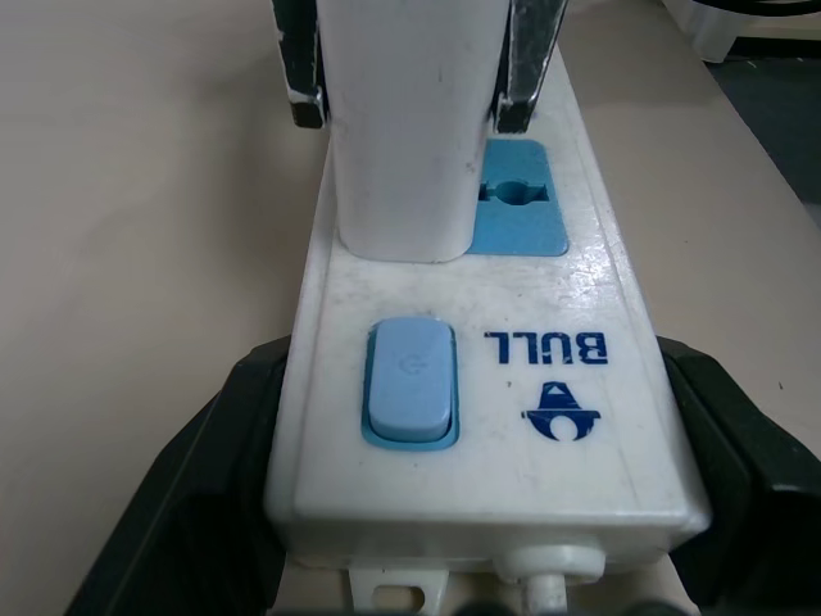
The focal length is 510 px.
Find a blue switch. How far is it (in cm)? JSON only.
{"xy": [408, 410], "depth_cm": 6.7}
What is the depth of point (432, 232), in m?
0.08
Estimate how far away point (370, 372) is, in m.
0.07
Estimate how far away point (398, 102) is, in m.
0.07
